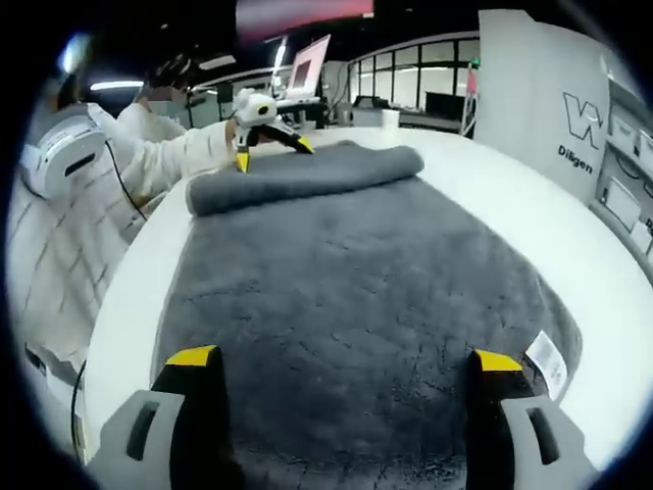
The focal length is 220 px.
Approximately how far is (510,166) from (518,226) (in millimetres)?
483

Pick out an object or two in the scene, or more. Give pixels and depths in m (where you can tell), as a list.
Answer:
- towel [357,296]: 0.147 m
- white label [548,359]

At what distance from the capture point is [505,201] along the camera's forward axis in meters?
0.28

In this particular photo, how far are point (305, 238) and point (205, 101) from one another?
19.951ft

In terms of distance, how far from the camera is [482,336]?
4.48 inches

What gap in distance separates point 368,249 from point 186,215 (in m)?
0.26

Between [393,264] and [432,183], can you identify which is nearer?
[393,264]

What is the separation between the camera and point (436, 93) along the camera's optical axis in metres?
2.66

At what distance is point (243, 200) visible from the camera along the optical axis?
244 mm

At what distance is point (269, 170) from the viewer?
34.7 centimetres

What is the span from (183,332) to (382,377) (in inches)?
5.44

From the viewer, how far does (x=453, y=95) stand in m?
2.40

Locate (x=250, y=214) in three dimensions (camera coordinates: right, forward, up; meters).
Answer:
(-0.103, 0.239, 0.045)

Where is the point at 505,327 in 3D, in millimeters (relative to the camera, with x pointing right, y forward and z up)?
(122, 115, -54)

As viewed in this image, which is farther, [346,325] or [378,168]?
[378,168]

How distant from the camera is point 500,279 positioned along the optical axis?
15.0 centimetres

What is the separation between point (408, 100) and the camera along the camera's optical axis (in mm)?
3662

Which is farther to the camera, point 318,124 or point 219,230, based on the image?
point 318,124
